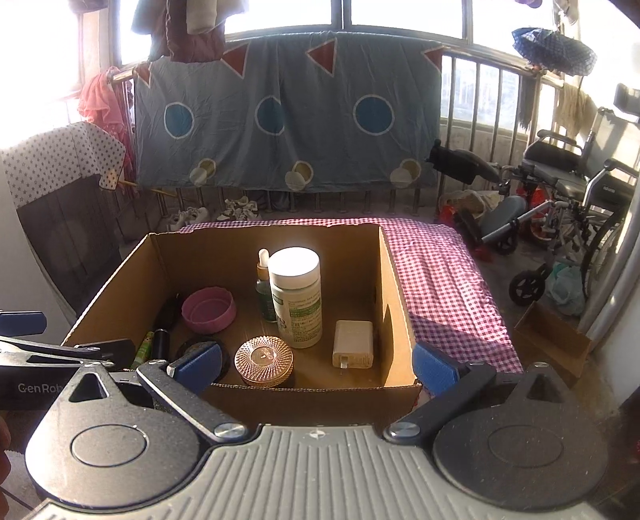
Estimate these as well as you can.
Find which of the pink bowl near (208, 310) and the small cardboard box near (552, 340) lies farther from the camera.
Answer: I think the small cardboard box.
Depth comparison between the white charger near (353, 343) and the open cardboard box near (394, 296): which is farther?
Answer: The white charger is further away.
Does the white charger near (353, 343) measure less than 62 millimeters from side to side?
Answer: yes
I want to know how far the white bottle near (298, 296) is from the camera.
Answer: The camera is 275 millimeters from the white bottle near (298, 296).
how wide would u say the white bottle near (298, 296) is
Answer: That'd be about 47 millimeters.
